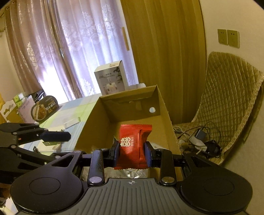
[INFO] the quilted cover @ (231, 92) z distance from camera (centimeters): 45.5
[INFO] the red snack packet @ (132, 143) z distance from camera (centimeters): 13.8
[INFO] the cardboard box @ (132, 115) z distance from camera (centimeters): 47.8
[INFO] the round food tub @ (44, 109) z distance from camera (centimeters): 66.2
